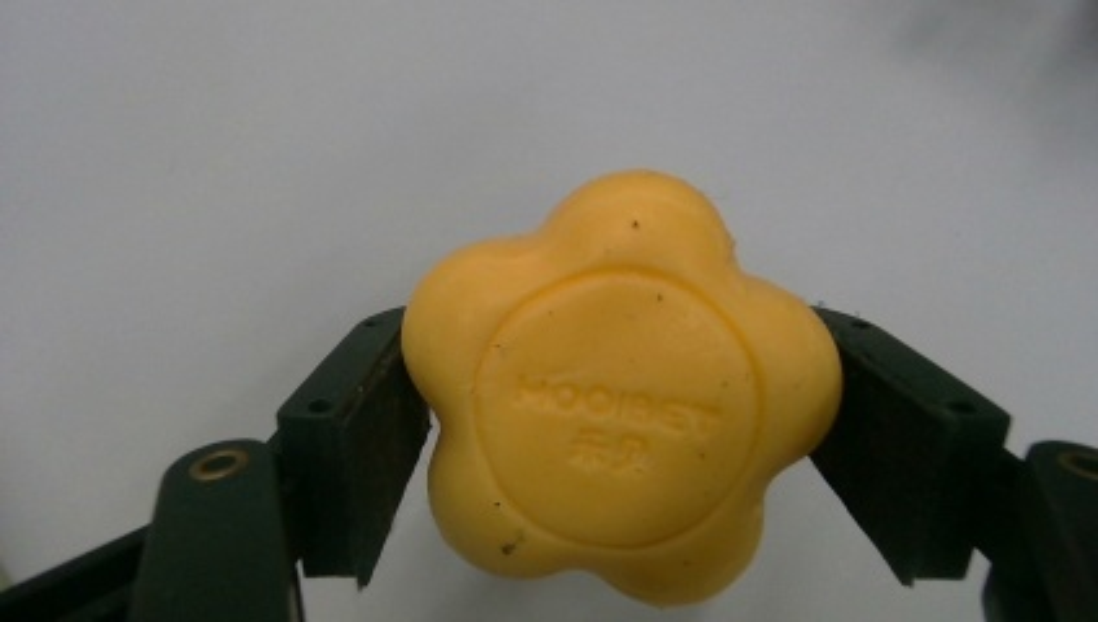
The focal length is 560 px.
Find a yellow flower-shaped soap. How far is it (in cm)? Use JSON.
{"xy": [627, 374], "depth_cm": 6.9}
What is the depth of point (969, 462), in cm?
6.6
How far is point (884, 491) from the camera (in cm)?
7.6
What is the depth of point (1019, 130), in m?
0.186
